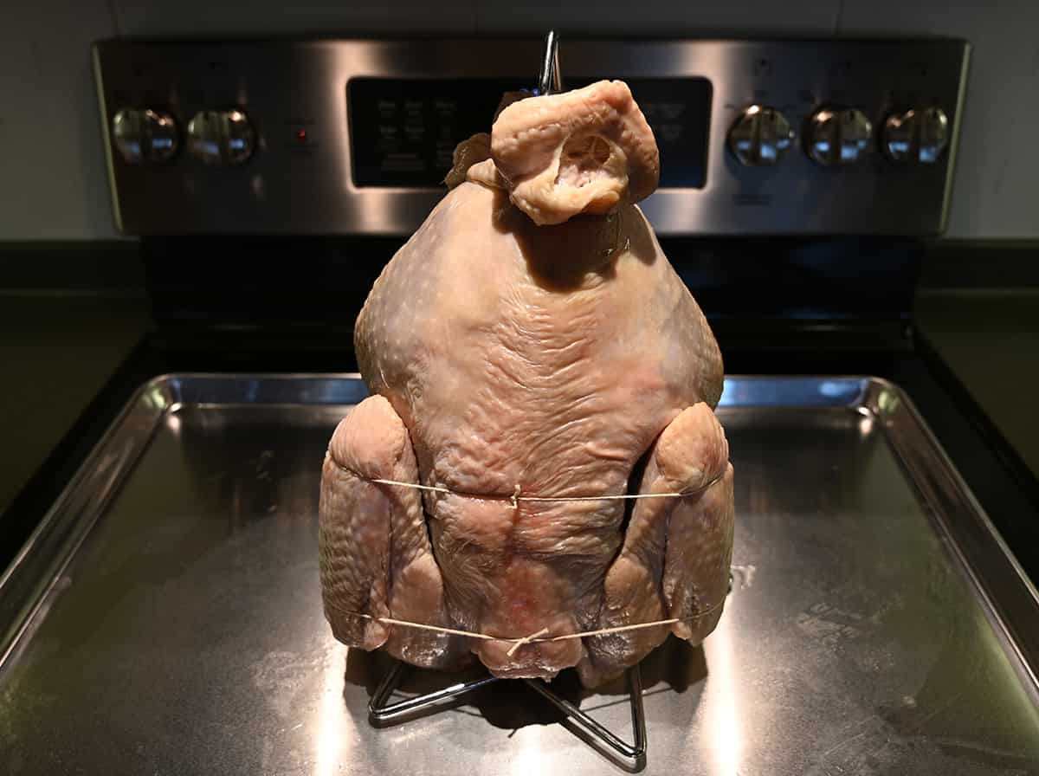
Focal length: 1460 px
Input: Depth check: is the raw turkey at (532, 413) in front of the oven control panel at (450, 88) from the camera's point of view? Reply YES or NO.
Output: YES
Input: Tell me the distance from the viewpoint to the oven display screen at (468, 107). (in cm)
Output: 127 cm
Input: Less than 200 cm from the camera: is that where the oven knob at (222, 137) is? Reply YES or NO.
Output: YES
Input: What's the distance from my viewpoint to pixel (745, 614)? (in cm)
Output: 110 cm
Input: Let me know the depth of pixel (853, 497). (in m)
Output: 1.22 m
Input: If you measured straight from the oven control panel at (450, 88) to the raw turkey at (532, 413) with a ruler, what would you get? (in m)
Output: 0.45 m
